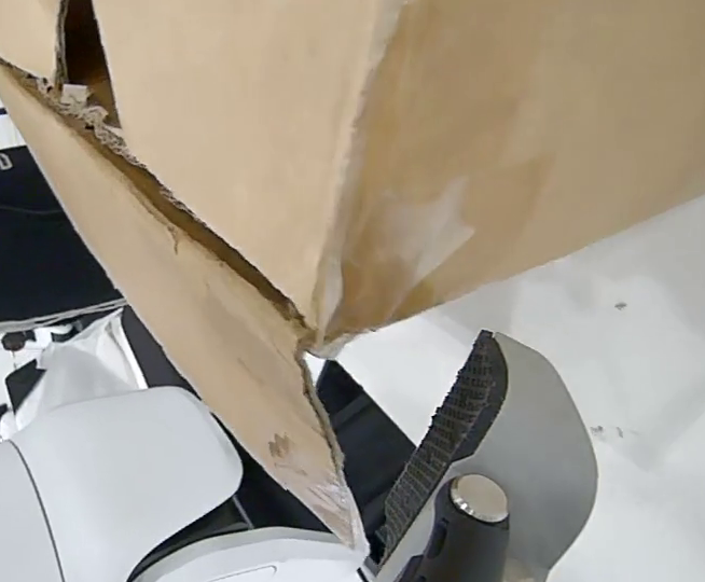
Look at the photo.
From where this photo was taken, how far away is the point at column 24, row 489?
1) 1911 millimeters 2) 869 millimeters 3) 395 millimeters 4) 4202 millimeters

3) 395 millimeters

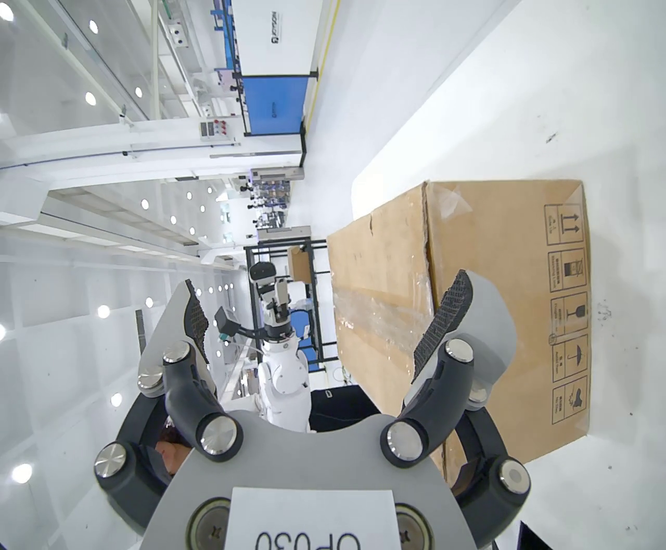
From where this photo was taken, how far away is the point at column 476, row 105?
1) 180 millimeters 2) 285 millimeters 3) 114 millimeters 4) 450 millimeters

2) 285 millimeters

